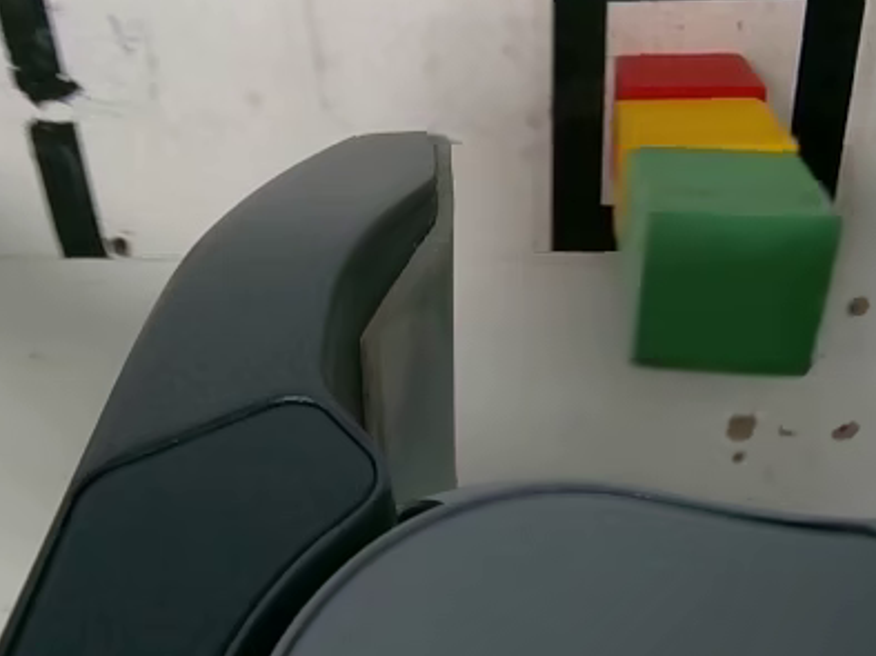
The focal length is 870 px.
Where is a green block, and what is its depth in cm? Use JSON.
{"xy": [730, 230], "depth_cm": 18.4}
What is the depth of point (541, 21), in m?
0.282
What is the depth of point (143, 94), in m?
0.308
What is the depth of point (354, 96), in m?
0.300
